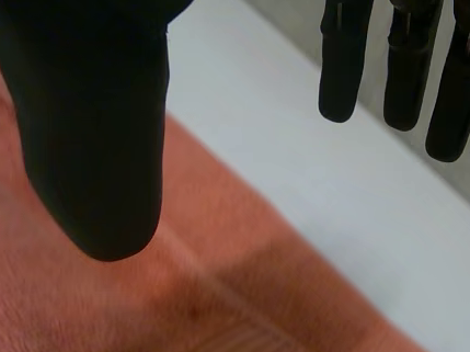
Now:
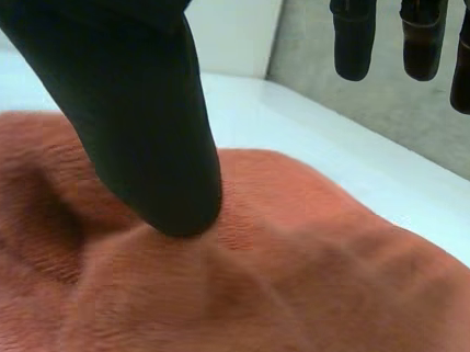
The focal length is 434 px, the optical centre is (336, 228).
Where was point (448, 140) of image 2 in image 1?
out of view
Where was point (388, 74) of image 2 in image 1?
out of view
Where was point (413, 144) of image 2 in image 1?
out of view
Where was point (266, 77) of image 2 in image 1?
out of view
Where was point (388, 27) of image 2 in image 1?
out of view
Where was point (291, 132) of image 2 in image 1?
out of view
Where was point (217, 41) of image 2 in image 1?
out of view
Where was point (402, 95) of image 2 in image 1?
out of view
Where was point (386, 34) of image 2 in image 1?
out of view
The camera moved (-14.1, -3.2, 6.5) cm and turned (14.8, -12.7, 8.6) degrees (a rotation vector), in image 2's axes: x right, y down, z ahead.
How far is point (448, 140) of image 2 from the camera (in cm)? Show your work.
Match in image 1: out of view, so can't triangulate
Depth by eye ≈ 66.1 cm
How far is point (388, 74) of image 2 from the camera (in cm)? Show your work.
Match in image 1: out of view, so can't triangulate
Depth by eye ≈ 70.6 cm
